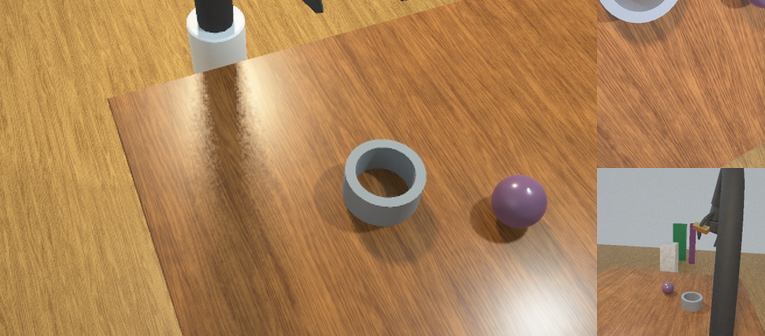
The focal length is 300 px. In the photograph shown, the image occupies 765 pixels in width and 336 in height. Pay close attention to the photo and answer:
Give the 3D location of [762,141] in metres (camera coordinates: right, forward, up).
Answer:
(0.164, 0.615, -0.116)

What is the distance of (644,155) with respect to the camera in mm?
524

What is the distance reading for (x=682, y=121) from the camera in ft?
1.68

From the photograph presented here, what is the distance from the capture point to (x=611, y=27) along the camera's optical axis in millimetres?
384

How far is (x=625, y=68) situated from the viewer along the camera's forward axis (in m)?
0.42

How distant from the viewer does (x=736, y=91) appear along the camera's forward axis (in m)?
0.52

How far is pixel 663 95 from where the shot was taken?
47.0 cm

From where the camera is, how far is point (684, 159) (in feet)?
1.85

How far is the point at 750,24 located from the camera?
0.46m

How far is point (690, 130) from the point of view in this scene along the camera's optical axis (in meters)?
0.53
